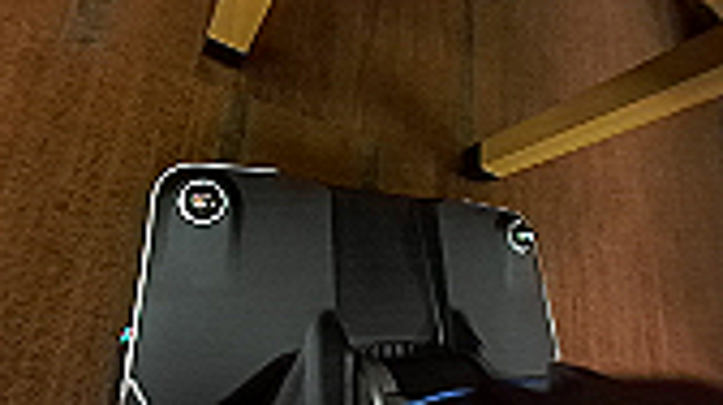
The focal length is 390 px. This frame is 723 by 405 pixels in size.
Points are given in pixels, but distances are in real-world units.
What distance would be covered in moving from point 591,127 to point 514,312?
0.441 meters

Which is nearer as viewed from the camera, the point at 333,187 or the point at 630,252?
the point at 333,187

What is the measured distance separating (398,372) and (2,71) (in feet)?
2.607

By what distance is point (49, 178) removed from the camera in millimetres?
654

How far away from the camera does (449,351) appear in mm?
553

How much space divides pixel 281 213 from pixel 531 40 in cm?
124.5

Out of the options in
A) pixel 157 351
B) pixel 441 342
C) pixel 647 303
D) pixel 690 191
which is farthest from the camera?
pixel 690 191

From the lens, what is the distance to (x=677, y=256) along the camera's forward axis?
1547 millimetres

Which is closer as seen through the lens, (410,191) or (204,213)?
(204,213)

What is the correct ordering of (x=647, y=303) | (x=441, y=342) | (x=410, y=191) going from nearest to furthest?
(x=441, y=342)
(x=410, y=191)
(x=647, y=303)

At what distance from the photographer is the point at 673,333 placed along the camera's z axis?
1.428 meters

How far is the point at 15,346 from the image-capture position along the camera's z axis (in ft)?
1.942

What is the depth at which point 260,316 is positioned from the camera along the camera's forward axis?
47.7 cm

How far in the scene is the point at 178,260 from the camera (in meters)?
0.456

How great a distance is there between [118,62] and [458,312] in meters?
0.758

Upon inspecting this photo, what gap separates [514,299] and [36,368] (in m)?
0.770

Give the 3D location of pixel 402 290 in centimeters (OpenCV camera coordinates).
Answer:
(6.4, 13.7, 60.8)

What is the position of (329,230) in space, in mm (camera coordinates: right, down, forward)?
(-45, 39, 548)

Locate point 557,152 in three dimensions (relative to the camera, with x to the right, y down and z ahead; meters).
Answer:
(0.464, -0.118, 0.924)

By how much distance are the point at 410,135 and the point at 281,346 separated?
0.701m

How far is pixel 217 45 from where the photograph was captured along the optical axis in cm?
78.8

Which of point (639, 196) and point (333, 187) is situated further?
point (639, 196)

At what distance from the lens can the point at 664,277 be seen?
147.4 cm
